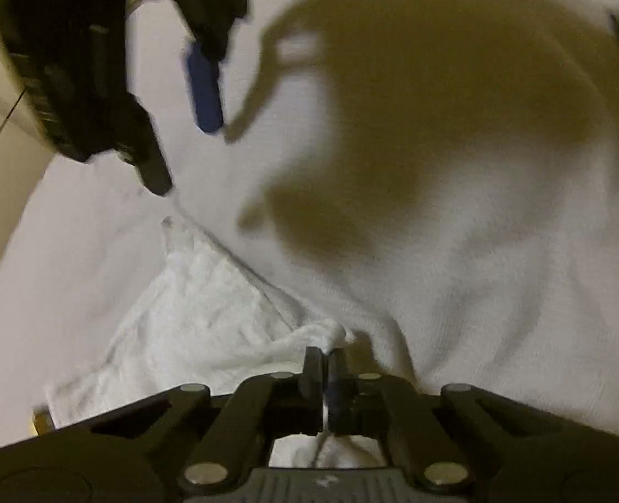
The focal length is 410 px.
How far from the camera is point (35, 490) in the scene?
0.166ft

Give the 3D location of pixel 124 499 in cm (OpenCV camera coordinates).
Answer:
(-3.1, 4.0, 5.4)

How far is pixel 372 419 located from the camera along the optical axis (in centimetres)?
9.5

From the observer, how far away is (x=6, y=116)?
122.3 cm

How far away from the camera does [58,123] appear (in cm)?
13.2

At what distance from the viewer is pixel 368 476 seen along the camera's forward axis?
6.3cm

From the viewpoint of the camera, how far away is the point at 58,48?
114 mm

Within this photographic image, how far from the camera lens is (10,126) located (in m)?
1.251

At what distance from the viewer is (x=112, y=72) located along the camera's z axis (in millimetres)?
140

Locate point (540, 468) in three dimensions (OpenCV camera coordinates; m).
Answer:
(0.041, 0.039, 0.058)

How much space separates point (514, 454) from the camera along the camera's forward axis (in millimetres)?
62
